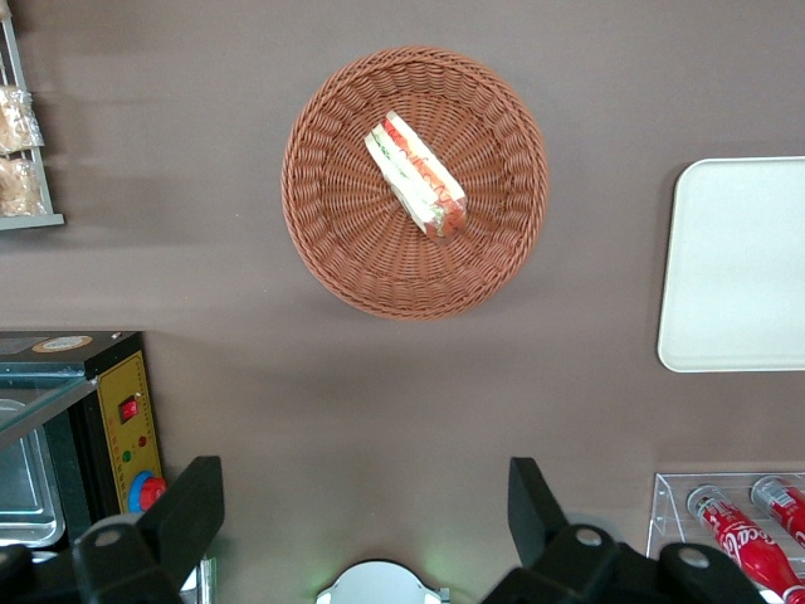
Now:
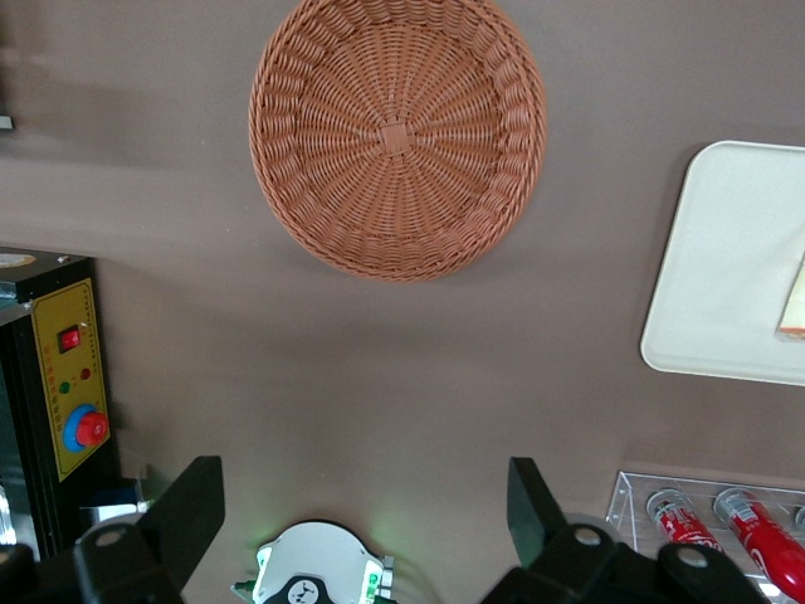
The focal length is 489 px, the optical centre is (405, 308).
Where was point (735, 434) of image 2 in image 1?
[759, 424]
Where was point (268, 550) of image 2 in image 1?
[327, 596]
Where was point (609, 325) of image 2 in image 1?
[626, 335]
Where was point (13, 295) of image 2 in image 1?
[81, 373]
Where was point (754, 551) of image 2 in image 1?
[798, 534]
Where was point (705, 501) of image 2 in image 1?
[742, 493]
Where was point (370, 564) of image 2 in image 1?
[428, 598]
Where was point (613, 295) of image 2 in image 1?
[625, 307]
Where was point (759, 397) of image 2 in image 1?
[775, 385]
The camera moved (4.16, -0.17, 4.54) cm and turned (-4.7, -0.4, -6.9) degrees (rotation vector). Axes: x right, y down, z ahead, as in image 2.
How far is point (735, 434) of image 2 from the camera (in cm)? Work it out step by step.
In image 1: (759, 424)
Lens distortion: small
With the camera's turn undone = (759, 424) rotated by (4.7, 0.4, 6.9) degrees = (743, 424)
Parallax in y = 424 − 434 = -10 px
Pixels from centre = 424 − 308 = 116 px
Depth = (focal length × move down − pixels from centre × move ahead) / parallax = (489 × (-0.17) − 116 × 4.54) / (-10) = (-83.13 − 526.64) / (-10) = -609.77 / (-10) = 61.0 cm
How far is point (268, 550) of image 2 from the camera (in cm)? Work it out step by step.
In image 1: (327, 596)
Lens distortion: small
With the camera's turn undone = (327, 596) rotated by (4.7, 0.4, 6.9) degrees = (304, 534)
Parallax in x = 304 − 268 = 36 px
Pixels from centre = 304 − 405 = -101 px
Depth = (focal length × move right − pixels from centre × move ahead) / parallax = (489 × 4.16 − (-101) × 4.54) / 36 = (2034.24 − (-458.54)) / 36 = 2492.78 / 36 = 69.2 cm
